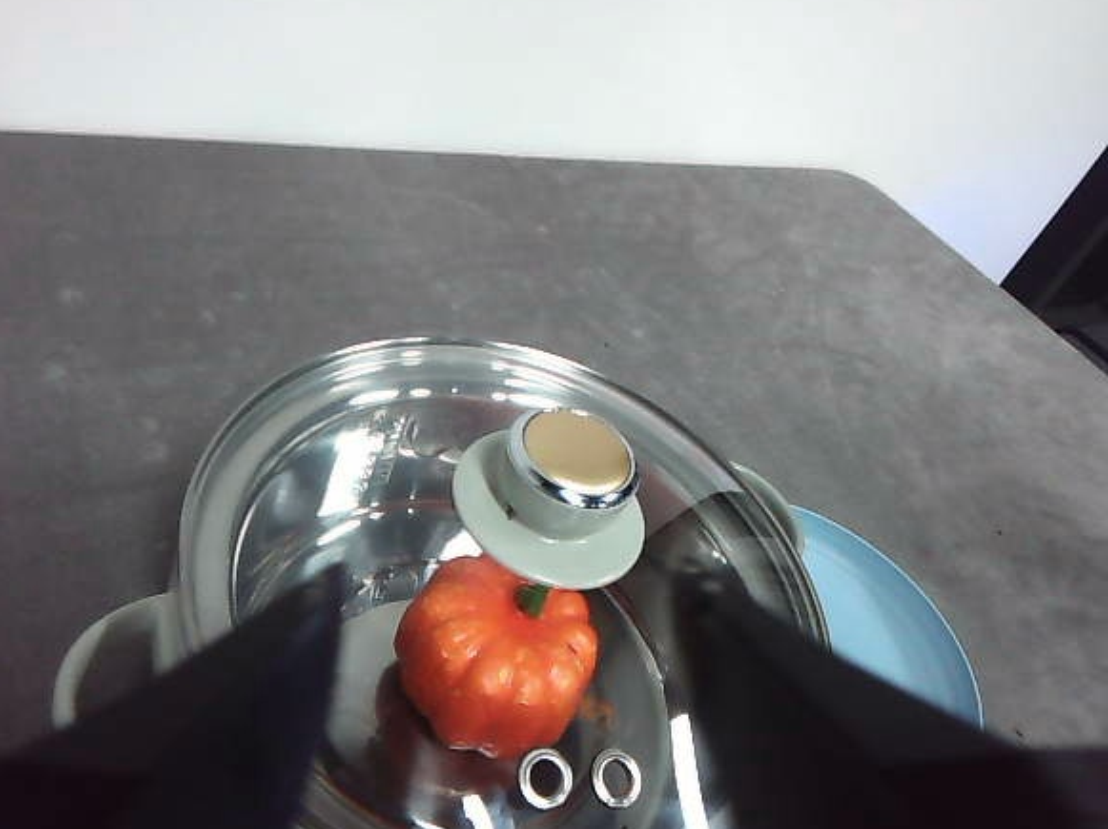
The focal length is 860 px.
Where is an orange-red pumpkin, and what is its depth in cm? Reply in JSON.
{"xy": [494, 652], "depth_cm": 32.2}
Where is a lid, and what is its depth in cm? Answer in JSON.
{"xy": [363, 471], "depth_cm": 37.3}
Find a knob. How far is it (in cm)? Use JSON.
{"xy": [559, 486], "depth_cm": 27.2}
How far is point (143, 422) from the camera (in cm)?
48.8
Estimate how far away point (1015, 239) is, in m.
1.402
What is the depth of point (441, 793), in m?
0.359
